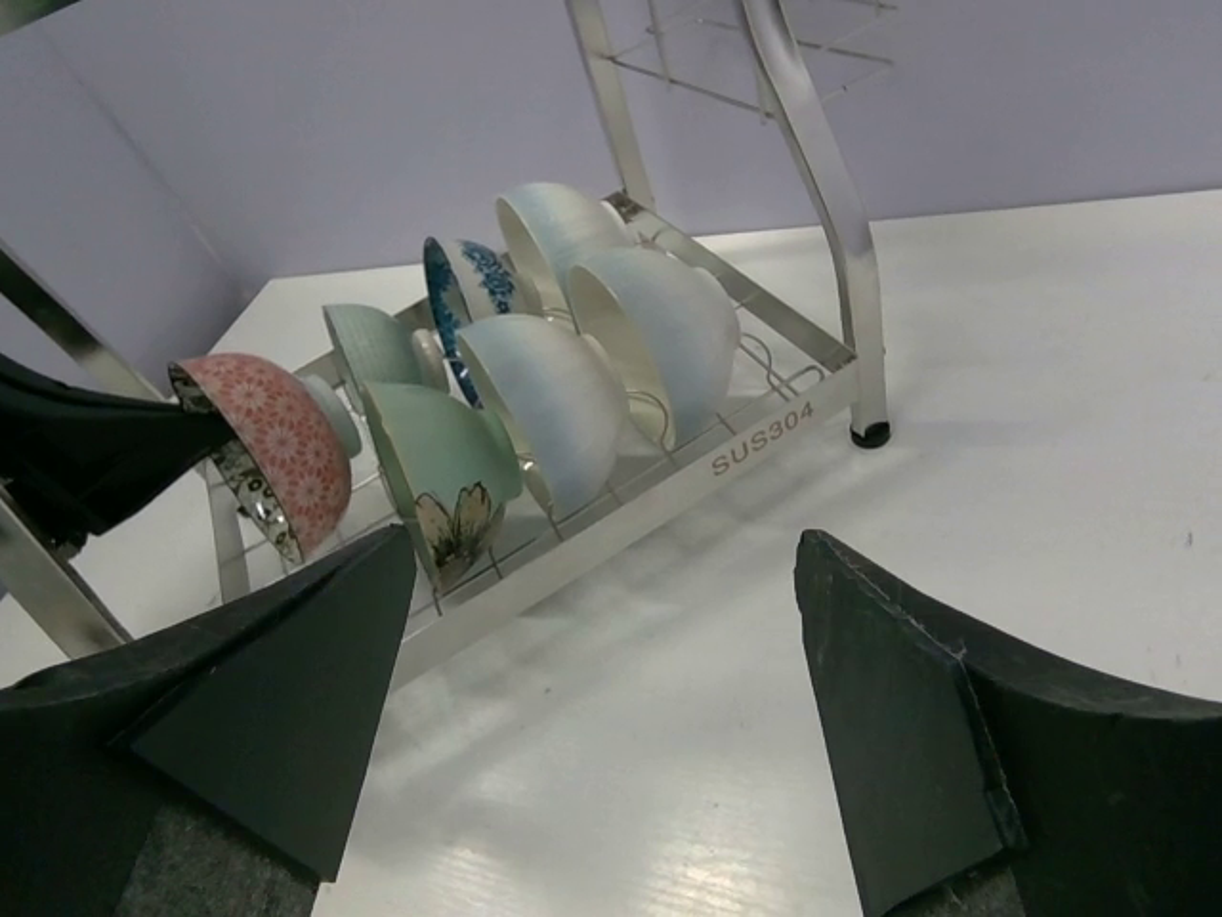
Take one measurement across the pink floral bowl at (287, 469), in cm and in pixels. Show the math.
Real size ≈ 9.8 cm
Edge pixels: (221, 354), (326, 536)
Size in pixels = √((326 - 221)² + (536 - 354)²) = 210 px
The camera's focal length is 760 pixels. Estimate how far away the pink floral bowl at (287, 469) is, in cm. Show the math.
Depth = focal length · real size / size in pixels = 760 · 9.8 / 210 = 35.5 cm
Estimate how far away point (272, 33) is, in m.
0.622
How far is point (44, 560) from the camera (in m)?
0.290
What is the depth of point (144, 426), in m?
0.379
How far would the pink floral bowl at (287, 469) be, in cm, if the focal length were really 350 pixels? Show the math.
Depth = focal length · real size / size in pixels = 350 · 9.8 / 210 = 16.3 cm
